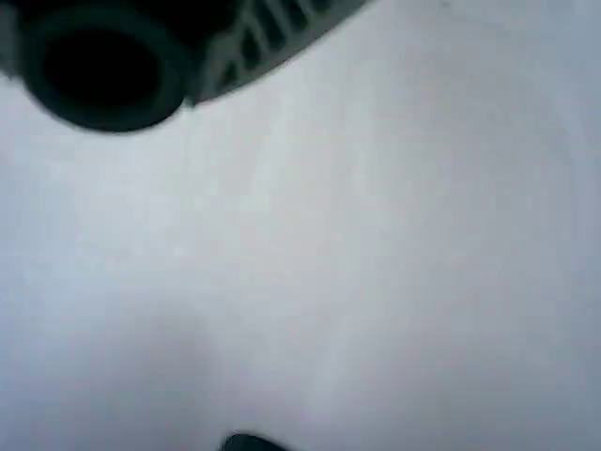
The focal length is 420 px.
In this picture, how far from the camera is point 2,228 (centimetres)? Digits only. 19.4
